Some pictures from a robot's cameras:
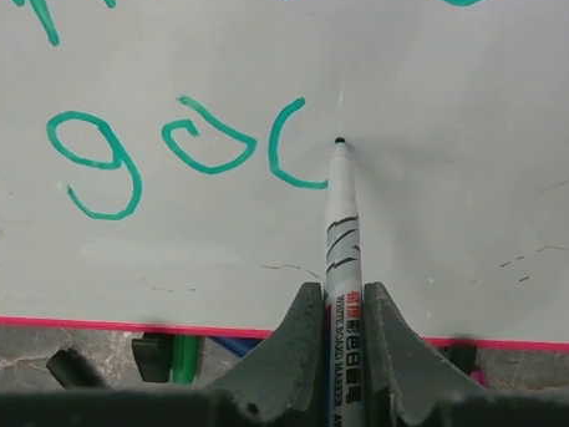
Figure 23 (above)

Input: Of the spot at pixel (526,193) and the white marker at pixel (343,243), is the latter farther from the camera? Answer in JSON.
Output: {"answer": false}
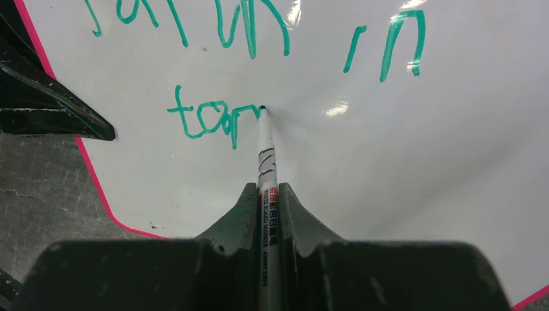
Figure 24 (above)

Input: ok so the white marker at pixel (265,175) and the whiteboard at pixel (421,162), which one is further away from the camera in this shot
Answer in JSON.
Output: {"answer": "whiteboard"}
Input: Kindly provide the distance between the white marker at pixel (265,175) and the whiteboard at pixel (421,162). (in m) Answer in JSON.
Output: {"answer_m": 0.113}
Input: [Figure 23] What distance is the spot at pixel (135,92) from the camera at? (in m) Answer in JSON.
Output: {"answer_m": 0.181}
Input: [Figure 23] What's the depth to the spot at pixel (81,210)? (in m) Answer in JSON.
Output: {"answer_m": 0.223}
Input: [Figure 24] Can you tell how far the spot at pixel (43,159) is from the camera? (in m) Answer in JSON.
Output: {"answer_m": 0.340}
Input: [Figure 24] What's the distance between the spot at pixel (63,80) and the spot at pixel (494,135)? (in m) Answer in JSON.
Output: {"answer_m": 0.290}
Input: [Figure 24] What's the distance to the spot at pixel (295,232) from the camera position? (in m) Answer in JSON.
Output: {"answer_m": 0.083}
